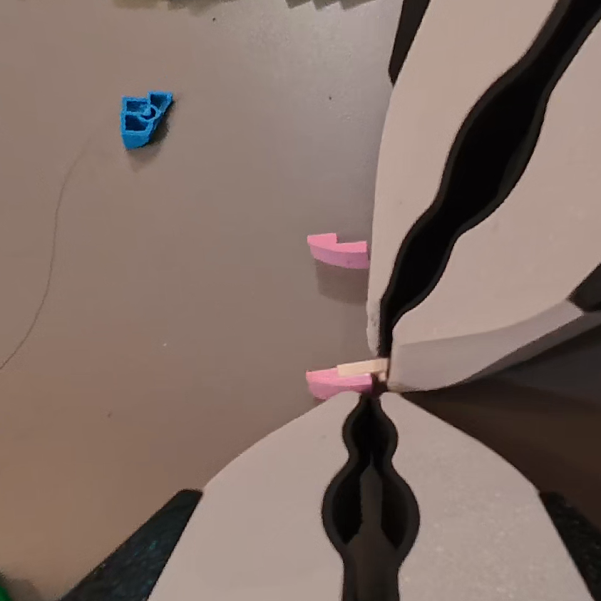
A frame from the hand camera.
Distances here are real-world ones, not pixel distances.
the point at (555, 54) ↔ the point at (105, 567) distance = 104 millimeters.
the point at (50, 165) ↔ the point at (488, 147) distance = 146 millimeters.
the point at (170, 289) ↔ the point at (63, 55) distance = 99 millimeters.
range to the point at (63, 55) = 227 millimeters.
